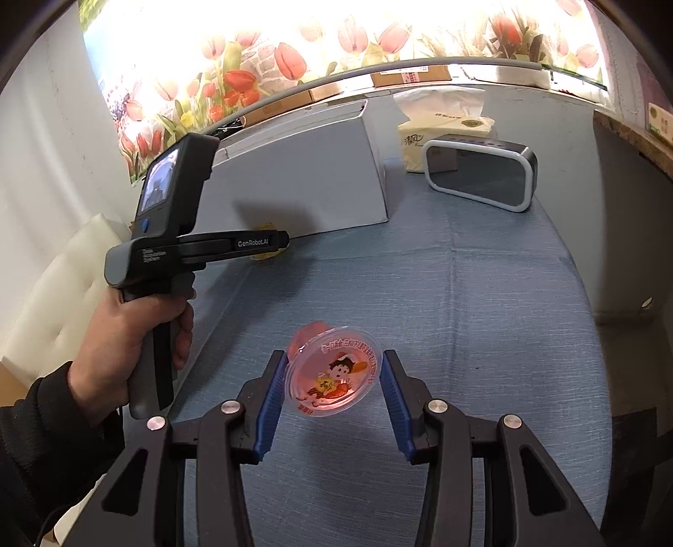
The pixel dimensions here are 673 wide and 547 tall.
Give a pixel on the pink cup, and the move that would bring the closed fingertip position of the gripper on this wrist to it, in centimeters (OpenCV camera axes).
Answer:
(332, 373), offset (-0.1, -0.4, -3.0)

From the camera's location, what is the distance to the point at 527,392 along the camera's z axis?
11.3cm

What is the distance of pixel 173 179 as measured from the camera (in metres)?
0.139

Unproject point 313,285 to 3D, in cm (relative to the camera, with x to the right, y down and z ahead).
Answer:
(-1.7, -0.4, 23.7)

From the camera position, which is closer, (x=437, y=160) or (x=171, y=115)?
(x=437, y=160)

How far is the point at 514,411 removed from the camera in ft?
0.357

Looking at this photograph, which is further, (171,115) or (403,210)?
(171,115)

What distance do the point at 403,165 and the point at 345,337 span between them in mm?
379

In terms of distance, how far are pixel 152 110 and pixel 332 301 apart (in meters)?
0.808

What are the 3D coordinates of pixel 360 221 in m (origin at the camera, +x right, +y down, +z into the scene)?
(0.032, -0.076, 0.278)

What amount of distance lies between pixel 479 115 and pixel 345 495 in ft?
1.403

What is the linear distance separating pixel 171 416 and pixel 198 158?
0.210 metres

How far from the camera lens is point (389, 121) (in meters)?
0.447

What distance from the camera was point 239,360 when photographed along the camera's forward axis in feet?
0.656

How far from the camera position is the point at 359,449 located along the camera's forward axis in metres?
0.127

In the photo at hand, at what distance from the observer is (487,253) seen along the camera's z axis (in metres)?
0.197

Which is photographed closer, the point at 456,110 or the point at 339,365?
the point at 339,365

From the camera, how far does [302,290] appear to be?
0.237m
